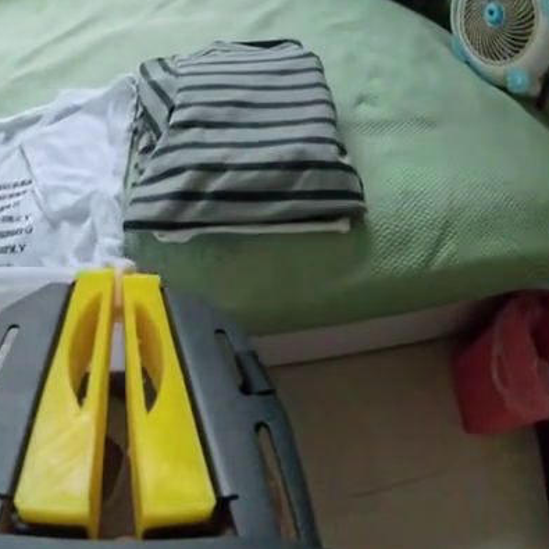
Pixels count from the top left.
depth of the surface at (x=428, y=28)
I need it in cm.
Around 82 cm.

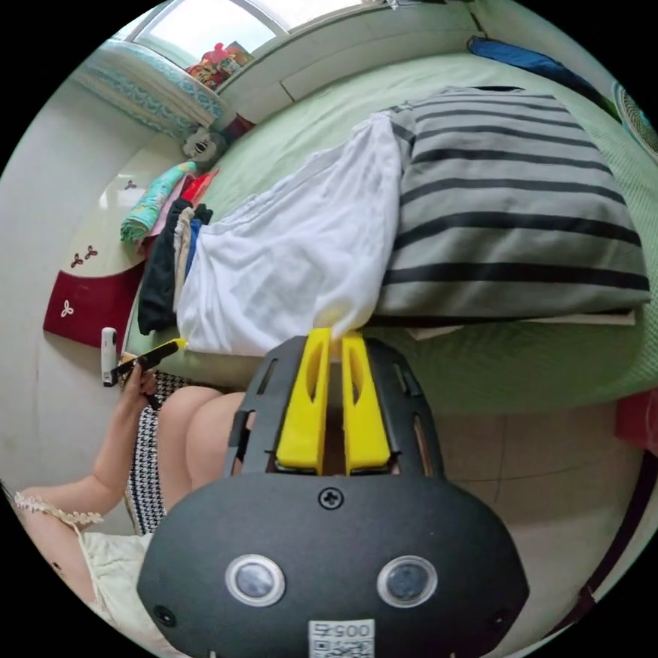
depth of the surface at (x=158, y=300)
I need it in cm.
Around 45 cm.

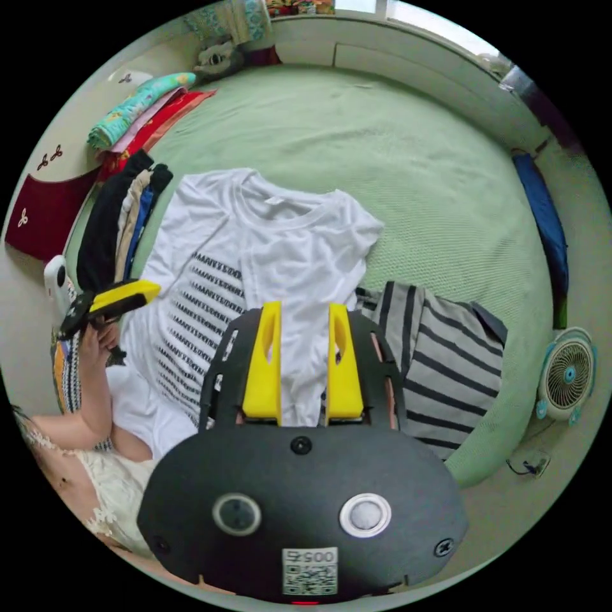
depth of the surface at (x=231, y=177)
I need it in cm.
Around 29 cm.

